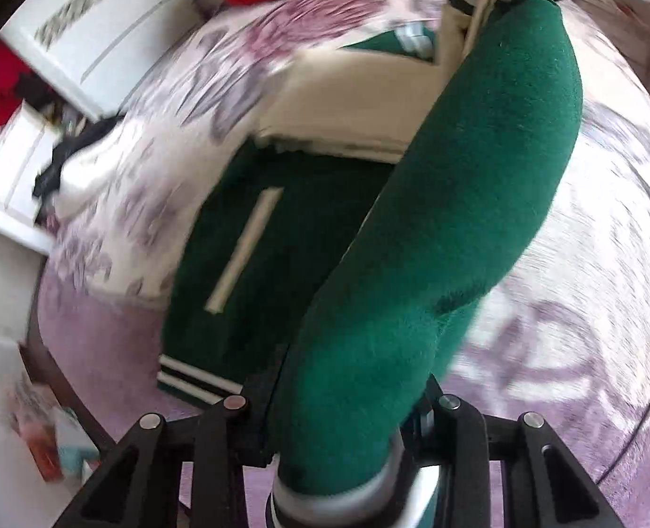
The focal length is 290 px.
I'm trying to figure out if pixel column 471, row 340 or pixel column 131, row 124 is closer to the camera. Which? Pixel column 471, row 340.
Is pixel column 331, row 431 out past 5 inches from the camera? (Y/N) N.
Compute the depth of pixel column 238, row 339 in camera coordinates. Approximately 10.8 inches.
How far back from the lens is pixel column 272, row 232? Approximately 12.4 inches.
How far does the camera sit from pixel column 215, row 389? Approximately 10.2 inches.
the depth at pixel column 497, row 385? Approximately 9.2 inches.
